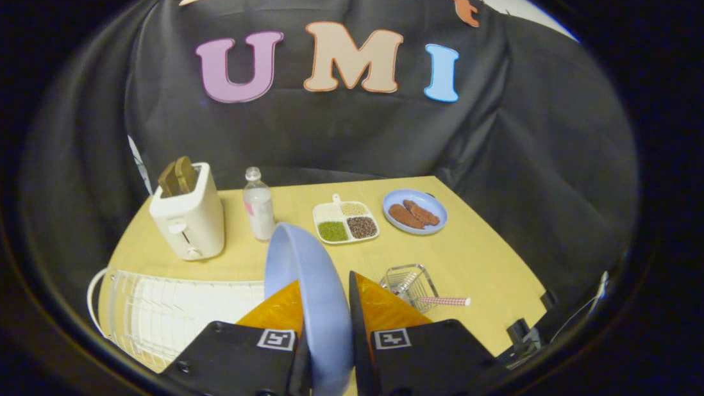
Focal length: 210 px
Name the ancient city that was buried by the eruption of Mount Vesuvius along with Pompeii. Herculaneum
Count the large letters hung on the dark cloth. Three
How much is the distance from the light blue plate near (304, 288) to the cream toaster near (188, 217), in inches? A rough figure will do. The estimated distance from the cream toaster near (188, 217) to the light blue plate near (304, 288) is 14in.
What is the depth value of the spoon near (444, 302), in inches? A rough figure will do. The distance between the camera and the spoon near (444, 302) comes out to 10in.
Estimate how far from the lens the small bottle near (258, 207) is. Use inches. A rough figure will do. Along the camera's viewing axis, the small bottle near (258, 207) is 16in out.
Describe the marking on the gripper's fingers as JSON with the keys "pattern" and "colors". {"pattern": "square fiducial-style marker", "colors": ["black", "white"]}
Identify whichever of the light blue plate near (304, 288) and the cream toaster near (188, 217) lies farther from the camera. Of the light blue plate near (304, 288) and the cream toaster near (188, 217), the one farther from the camera is the cream toaster.
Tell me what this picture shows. A gripper holds a light blue dish over a pale yellow table set with a toaster, a bottle, a divided tray of small items, a plate of brown food, and wire racks, in front of a dark cloth with colorful letters.
